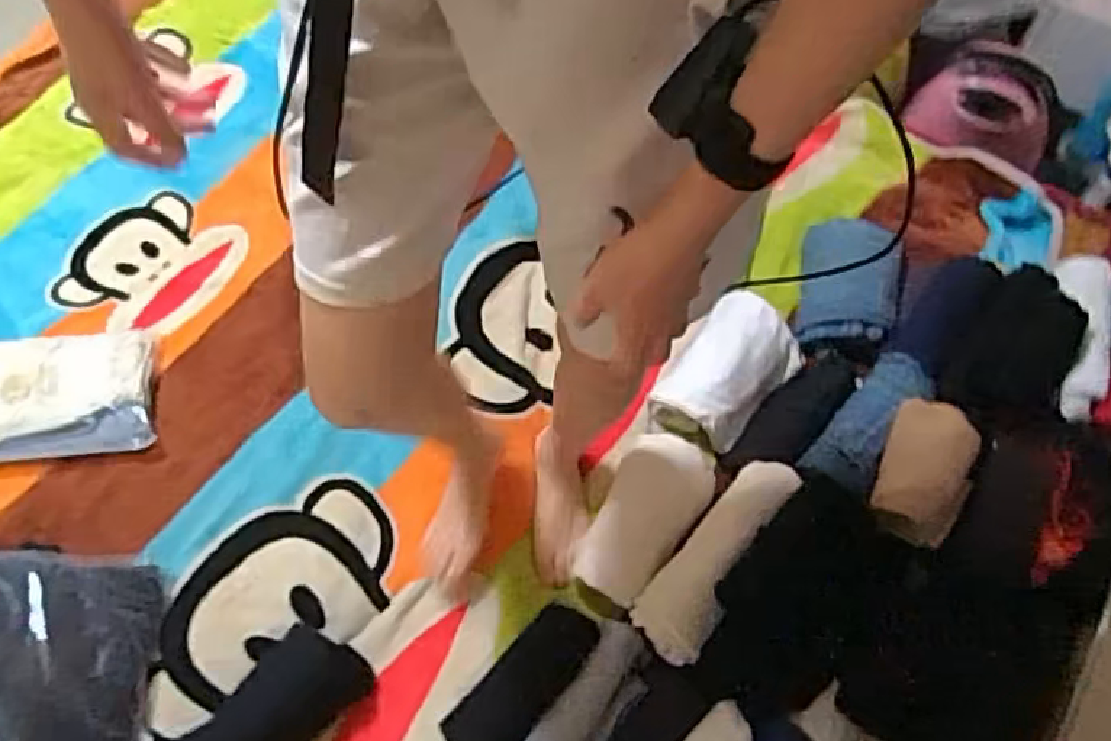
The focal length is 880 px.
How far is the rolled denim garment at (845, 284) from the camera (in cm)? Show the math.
Edges: (847, 218), (847, 341)
Physical size ≈ 19.0 cm
Size in pixels = 341 - 218 = 123 px
Distance = focal length × physical size / size in pixels = 880 × 19.0 / 123 = 135.9 cm
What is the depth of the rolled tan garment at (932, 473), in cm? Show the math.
Edges: (946, 403), (908, 542)
Physical size ≈ 18.1 cm
Size in pixels = √((946 - 908)² + (542 - 403)²) = 144 px
Distance = focal length × physical size / size in pixels = 880 × 18.1 / 144 = 110.6 cm
